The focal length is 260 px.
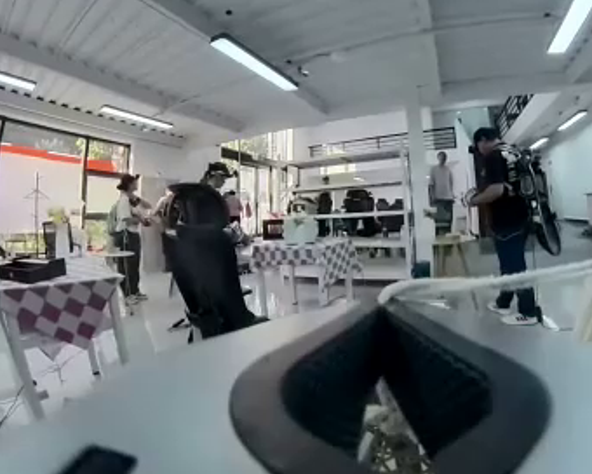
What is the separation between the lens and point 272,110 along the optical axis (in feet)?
14.004

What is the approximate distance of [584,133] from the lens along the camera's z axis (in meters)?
2.828

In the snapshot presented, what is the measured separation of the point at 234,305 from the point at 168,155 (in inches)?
202.33

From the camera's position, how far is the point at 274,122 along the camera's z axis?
4.516 m

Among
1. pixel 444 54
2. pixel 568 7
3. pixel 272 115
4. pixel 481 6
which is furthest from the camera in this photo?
pixel 272 115

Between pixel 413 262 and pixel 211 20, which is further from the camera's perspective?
pixel 413 262

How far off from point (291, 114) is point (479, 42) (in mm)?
3266

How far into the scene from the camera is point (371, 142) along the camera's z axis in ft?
15.497

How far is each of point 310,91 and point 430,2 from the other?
2.244 meters

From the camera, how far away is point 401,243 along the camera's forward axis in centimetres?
316.5

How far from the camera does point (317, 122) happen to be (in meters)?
4.306

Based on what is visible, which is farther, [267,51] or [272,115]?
[272,115]

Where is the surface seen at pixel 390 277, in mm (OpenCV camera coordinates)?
(1198, 571, 3320)

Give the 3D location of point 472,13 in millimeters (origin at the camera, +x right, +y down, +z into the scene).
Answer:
(1533, -2057, 1466)

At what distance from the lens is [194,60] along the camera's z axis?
8.969 feet

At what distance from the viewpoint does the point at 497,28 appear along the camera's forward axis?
5.162 feet

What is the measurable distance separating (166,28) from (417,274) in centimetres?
411.4

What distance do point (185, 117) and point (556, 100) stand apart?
6369 millimetres

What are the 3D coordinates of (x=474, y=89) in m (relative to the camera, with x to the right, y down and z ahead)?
(2.486, -2.064, 2.744)

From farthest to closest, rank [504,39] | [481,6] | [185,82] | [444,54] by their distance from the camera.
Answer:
[185,82] → [444,54] → [504,39] → [481,6]

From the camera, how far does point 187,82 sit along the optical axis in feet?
10.794

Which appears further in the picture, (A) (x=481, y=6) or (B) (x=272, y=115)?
(B) (x=272, y=115)

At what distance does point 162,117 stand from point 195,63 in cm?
172.7
